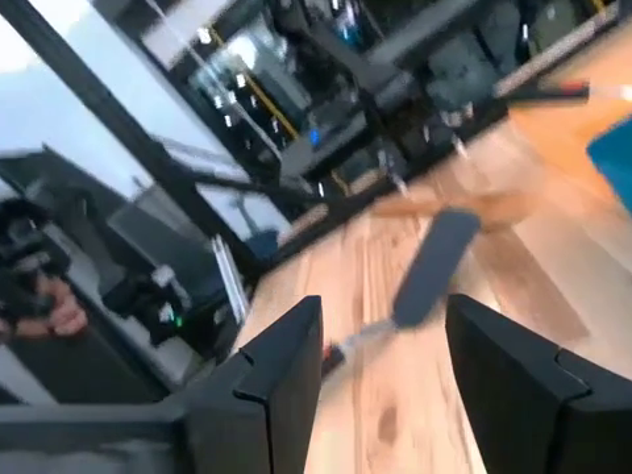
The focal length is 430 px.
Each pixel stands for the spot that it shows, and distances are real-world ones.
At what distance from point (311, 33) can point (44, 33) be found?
39.5cm

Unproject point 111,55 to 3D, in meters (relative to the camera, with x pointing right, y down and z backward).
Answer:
(-1.746, -1.555, -3.800)

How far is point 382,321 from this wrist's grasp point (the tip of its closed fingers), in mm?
307

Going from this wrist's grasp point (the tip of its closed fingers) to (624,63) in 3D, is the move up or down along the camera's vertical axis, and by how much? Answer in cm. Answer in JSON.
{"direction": "up", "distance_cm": 21.8}

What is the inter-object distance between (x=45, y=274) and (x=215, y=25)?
154.87 inches

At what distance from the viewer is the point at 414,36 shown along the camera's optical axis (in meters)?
1.15

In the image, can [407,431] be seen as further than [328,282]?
No

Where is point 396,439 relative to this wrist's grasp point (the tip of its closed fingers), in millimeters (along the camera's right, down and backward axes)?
(37, 124, -189)

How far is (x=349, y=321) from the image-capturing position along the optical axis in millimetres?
470

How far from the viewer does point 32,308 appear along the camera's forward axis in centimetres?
57.0

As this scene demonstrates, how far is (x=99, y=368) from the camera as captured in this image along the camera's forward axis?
2870 millimetres

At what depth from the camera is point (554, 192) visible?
402mm

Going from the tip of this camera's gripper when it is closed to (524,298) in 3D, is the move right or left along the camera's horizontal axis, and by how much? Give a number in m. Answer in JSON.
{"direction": "right", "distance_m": 0.143}

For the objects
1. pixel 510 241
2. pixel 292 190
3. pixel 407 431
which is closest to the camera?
pixel 407 431

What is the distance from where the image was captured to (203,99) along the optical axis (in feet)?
12.82

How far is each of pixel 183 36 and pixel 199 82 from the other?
507 mm

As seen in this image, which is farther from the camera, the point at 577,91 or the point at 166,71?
the point at 166,71

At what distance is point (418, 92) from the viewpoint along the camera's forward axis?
25.58 inches

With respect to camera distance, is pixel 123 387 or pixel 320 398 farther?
pixel 123 387

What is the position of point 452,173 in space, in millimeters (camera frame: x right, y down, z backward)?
(203, -95, -618)

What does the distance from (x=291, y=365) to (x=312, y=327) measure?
17mm

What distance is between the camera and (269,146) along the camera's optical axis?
4006mm

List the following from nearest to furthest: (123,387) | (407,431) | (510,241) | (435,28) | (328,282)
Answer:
(407,431), (510,241), (328,282), (435,28), (123,387)

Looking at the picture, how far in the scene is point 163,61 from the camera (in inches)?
153.17

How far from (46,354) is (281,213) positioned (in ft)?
6.22

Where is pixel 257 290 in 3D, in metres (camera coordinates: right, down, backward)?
(-0.103, 0.096, -0.781)
